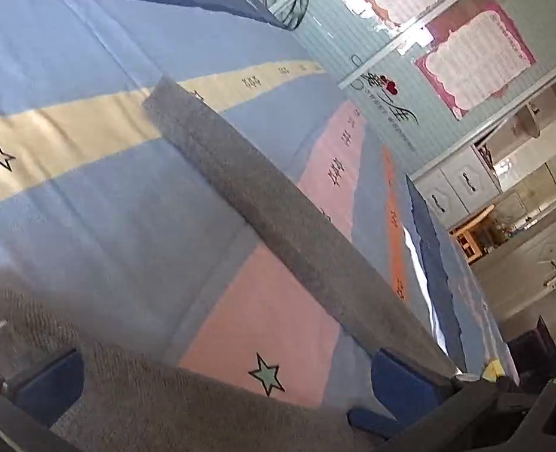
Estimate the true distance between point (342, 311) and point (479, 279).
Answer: ~336.8 cm
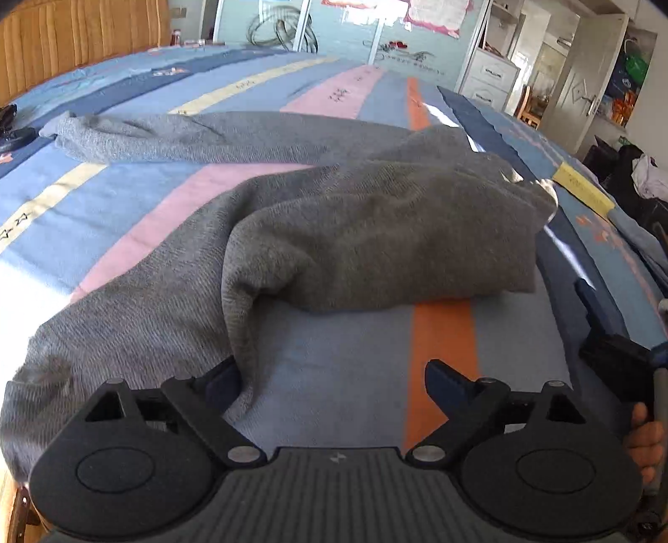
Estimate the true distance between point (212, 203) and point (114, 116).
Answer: ~43.4 cm
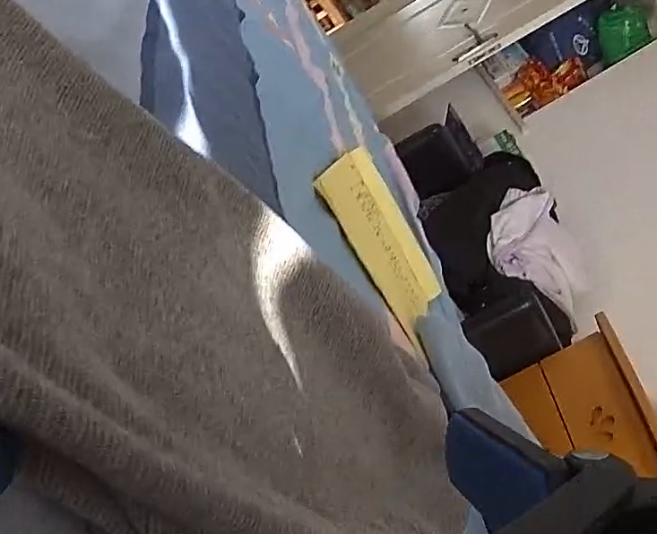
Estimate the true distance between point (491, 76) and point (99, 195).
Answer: ~281.2 cm
